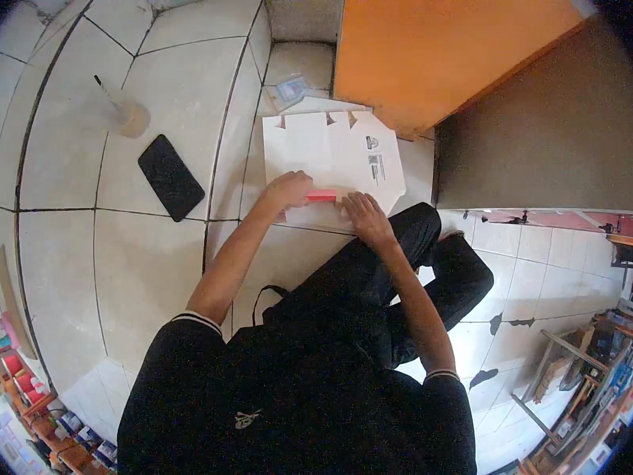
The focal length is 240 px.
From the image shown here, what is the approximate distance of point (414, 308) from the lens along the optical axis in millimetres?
419

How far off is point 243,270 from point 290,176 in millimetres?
209

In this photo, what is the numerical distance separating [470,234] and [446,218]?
16.3cm

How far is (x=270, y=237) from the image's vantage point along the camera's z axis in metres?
0.603

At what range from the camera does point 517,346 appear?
1.178m

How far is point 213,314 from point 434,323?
1.239ft

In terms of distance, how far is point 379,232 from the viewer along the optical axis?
51.2cm

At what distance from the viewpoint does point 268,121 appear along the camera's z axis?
1.924 ft

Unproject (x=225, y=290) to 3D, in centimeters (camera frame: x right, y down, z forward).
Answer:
(-13.7, 8.1, 34.3)

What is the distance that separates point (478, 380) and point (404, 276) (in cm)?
146.8

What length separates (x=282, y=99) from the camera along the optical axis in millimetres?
590

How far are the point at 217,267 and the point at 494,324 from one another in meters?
1.543

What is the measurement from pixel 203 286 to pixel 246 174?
14.41 inches

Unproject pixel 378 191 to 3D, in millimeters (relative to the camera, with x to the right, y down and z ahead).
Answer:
(155, -115, 587)

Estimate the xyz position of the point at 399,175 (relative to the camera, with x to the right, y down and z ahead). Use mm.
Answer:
(214, -158, 587)

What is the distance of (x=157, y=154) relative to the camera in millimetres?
371

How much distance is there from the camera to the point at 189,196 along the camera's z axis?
15.16 inches

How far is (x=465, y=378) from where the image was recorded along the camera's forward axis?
1168 millimetres
